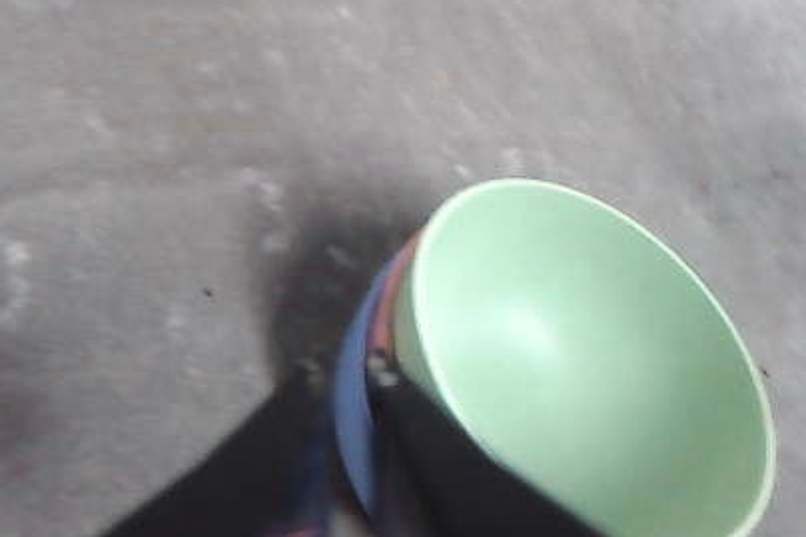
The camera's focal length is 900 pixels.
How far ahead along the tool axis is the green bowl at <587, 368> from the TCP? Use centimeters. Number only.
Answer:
23.8
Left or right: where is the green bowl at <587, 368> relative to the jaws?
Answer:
right
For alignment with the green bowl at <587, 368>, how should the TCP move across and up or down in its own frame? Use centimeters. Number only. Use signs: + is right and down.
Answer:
10.6, 14.1
